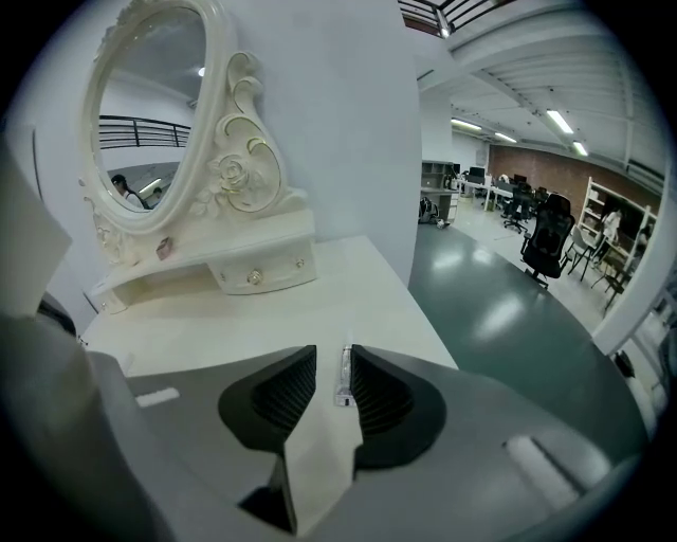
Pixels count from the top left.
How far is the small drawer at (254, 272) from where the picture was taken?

Roughly 21.5 cm

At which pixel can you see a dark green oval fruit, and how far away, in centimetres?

No dark green oval fruit in view

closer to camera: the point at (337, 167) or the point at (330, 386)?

The point at (330, 386)

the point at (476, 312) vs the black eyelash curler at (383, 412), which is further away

Not in view

